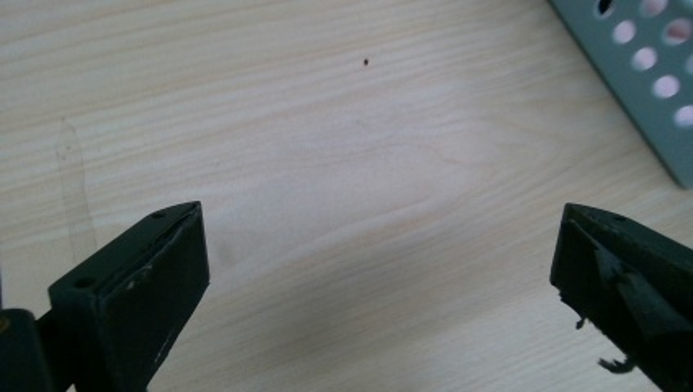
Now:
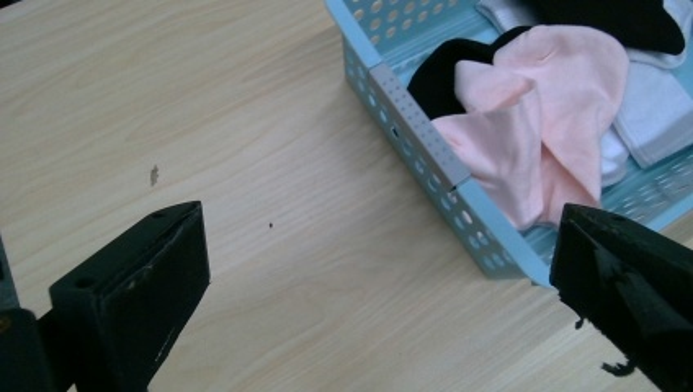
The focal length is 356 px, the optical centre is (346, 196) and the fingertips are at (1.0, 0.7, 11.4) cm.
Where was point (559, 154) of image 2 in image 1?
out of view
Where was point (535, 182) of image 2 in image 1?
out of view
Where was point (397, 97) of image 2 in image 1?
out of view
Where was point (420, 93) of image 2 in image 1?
out of view
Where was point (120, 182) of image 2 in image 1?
out of view
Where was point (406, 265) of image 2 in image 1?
[557, 148]
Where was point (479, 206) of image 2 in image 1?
out of view
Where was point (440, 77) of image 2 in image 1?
out of view
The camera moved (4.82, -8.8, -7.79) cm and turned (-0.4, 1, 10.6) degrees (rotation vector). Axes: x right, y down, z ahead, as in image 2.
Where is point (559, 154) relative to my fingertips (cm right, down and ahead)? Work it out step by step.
Match in image 1: out of view, so can't triangulate
Estimated depth ≈ 23.2 cm
Right of the camera = (x − centre x) × depth / focal length = (559 − 346) × 23.2 / 356 = 13.9 cm
Down from the camera = (y − centre y) × depth / focal length = (154 − 196) × 23.2 / 356 = -2.7 cm
Offset = (right, down, depth) − fingertips = (13.9, -2.7, 23.2) − (1.0, 0.7, 11.4) = (12.9, -3.4, 11.8) cm
Would closing now pinch that exact spot? no
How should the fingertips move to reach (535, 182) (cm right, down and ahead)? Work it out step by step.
Match in image 1: out of view, so can't triangulate
Estimated depth ≈ 23.3 cm
Right of the camera = (x − centre x) × depth / focal length = (535 − 346) × 23.3 / 356 = 12.4 cm
Down from the camera = (y − centre y) × depth / focal length = (182 − 196) × 23.3 / 356 = -0.9 cm
Offset = (right, down, depth) − fingertips = (12.4, -0.9, 23.3) − (1.0, 0.7, 11.4) = (11.4, -1.6, 11.9) cm
Would closing now pinch that exact spot? no
